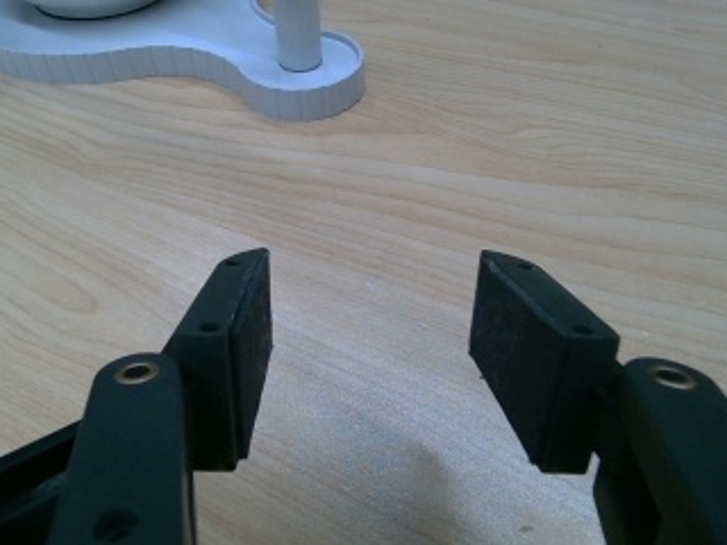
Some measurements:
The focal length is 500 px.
[request] Which one is farther, camera-wise: pixel (516, 205) or pixel (171, 82)?
[reply] pixel (171, 82)
[request] From where this photo was taken, how far away is pixel (351, 146) in millimetres?
[reply] 207
[request] Looking at this photo, what's the depth of pixel (446, 298) in millimetres?
[reply] 157
[request] Compute the depth of pixel (39, 250) in camera coordinates. Report lengths in millimetres.
[reply] 164
[request] Judge whether pixel (26, 37) lies more than 510 mm away from the camera. Return a boolean.
[reply] false
